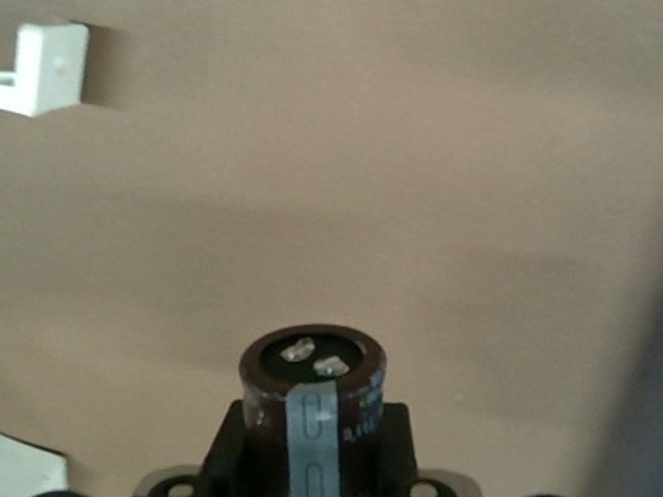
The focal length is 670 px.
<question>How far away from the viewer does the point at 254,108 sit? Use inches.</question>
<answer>Roughly 8.2 in.</answer>
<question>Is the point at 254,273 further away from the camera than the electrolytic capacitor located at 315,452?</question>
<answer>yes</answer>
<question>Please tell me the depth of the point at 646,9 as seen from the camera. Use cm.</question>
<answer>18.1 cm, roughly.</answer>
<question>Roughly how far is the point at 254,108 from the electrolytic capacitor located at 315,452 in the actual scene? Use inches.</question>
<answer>Somewhere around 4.5 in.</answer>
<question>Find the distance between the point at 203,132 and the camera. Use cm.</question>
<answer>About 21.4 cm.</answer>
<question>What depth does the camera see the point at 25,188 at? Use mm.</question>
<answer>Its depth is about 231 mm.</answer>
